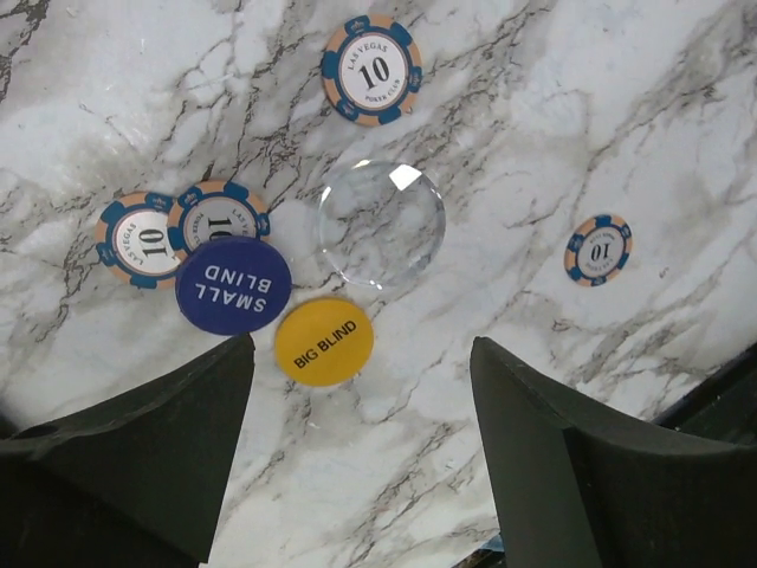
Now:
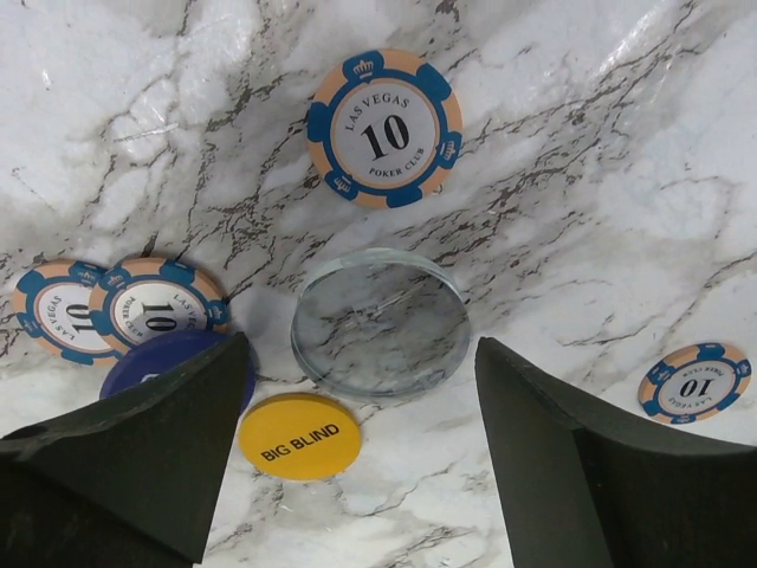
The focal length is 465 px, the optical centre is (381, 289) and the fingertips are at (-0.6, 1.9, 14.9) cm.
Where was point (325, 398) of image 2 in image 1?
[342, 299]
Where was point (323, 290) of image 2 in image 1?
[338, 194]
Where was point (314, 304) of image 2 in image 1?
[332, 207]
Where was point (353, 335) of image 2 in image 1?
[362, 231]
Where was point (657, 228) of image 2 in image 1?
[549, 129]
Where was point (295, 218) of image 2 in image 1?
[314, 140]
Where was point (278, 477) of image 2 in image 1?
[308, 387]
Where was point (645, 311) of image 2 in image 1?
[555, 194]
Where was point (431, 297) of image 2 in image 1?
[414, 193]
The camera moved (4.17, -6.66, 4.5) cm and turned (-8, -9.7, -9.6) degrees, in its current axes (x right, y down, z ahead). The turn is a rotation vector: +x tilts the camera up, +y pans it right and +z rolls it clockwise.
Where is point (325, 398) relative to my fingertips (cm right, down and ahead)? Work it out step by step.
In image 1: (342, 299)
Lens distortion: small
Corrected for the turn = (342, 299) rotated by (8, 9.7, 9.6) degrees = (425, 234)
Disparity in y = 234 - 398 = -164 px
Pixels from centre = 234 - 289 = -55 px
Depth = (focal length × move down - pixels from centre × move ahead) / disparity = (465 × (-6.66) - (-55) × 4.5) / (-164) = (-3096.9 - (-247.5)) / (-164) = -2849.4 / (-164) = 17.4 cm
Right of the camera = (x - centre x) × depth / focal length = (325 - 381) × 17.4 / 465 = -2.1 cm
Down from the camera = (y - centre y) × depth / focal length = (398 - 289) × 17.4 / 465 = 4.1 cm
Offset = (right, down, depth) - fingertips = (-2.1, 4.1, 17.4) - (-0.6, 1.9, 14.9) = (-1.5, 2.2, 2.5) cm
Between the fingers? no
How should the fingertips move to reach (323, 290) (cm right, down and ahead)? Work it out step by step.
In image 1: (338, 194)
Lens distortion: small
Corrected for the turn = (338, 194) rotated by (8, 9.7, 9.6) degrees = (439, 124)
Disparity in y = 124 - 290 = -166 px
Pixels from centre = 124 - 289 = -165 px
Depth = (focal length × move down - pixels from centre × move ahead) / disparity = (465 × (-6.66) - (-165) × 4.5) / (-166) = (-3096.9 - (-742.5)) / (-166) = -2354.4 / (-166) = 14.2 cm
Right of the camera = (x - centre x) × depth / focal length = (323 - 381) × 14.2 / 465 = -1.8 cm
Down from the camera = (y - centre y) × depth / focal length = (290 - 289) × 14.2 / 465 = 0.0 cm
Offset = (right, down, depth) - fingertips = (-1.8, 0.0, 14.2) - (-0.6, 1.9, 14.9) = (-1.2, -1.9, -0.7) cm
Between the fingers? maybe
